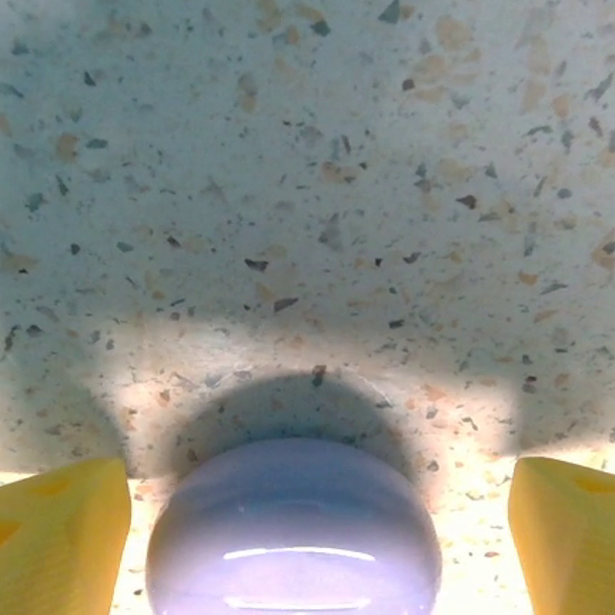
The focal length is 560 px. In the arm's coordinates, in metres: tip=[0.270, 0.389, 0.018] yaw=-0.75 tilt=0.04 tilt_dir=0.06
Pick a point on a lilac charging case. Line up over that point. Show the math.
Lilac charging case: pixel (284, 525)
Going straight down, the gripper lands at: (318, 485)
Error right in the picture ≈ -0.006 m
Error up in the picture ≈ 0.002 m
Picture right, in the arm's axes = (cos(yaw), sin(yaw)) = (cos(-0.75), sin(-0.75)) = (0.732, -0.682)
Picture up, in the arm's axes = (-sin(yaw), cos(yaw)) = (0.682, 0.732)
Move = error right · picture right + error up · picture up = -0.006 · (0.732, -0.682) + 0.002 · (0.682, 0.732) = (-0.003, 0.006) m
Goal = tip + move = (0.270, 0.389) + (-0.003, 0.006) = (0.267, 0.395) m
Length of the move = √((-0.003)² + 0.006²) = 0.007 m
Lined up already (within 0.02 m)? 0.007 < 0.02, so yes
